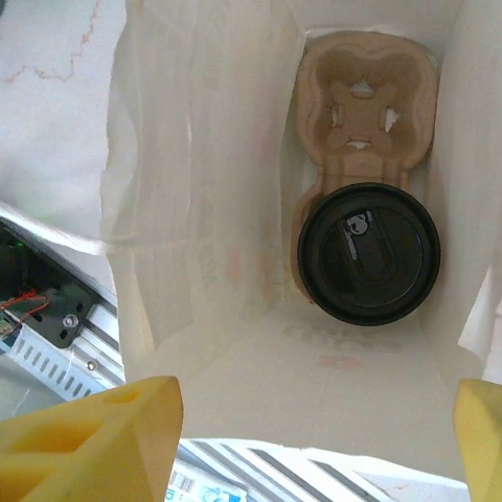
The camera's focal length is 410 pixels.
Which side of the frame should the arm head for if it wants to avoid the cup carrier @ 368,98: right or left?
Left
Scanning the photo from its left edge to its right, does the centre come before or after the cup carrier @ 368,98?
Before
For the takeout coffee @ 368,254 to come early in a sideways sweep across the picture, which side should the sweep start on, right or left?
Right
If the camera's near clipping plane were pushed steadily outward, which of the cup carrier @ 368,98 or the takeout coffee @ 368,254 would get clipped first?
The takeout coffee
